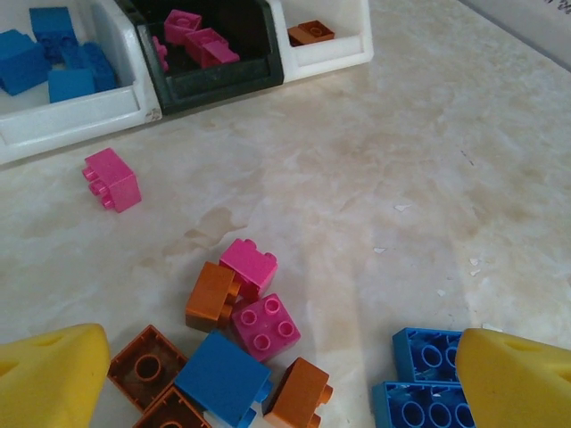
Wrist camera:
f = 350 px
(1) Looking at this photo, what's the depth of the black tray at pixel 223,85 (inches)? Leave out the unit.
Solution: 11.9
(2) Find which of the lone magenta brick at pixel 111,179 and the surface at 528,405 lies farther from the camera.
Solution: lone magenta brick at pixel 111,179
(3) How much farther into the scene does the surface at 237,132 lie than the white tray at pixel 80,111 (inches)? Leave out the unit.
Solution: 2.9
(4) distance from camera to the surface at 442,341 (inches)? Leave out the unit.
Solution: 8.8
(5) In this picture, how far from the camera is the surface at 429,246 (inches)? Leave out the unit.
Solution: 11.3
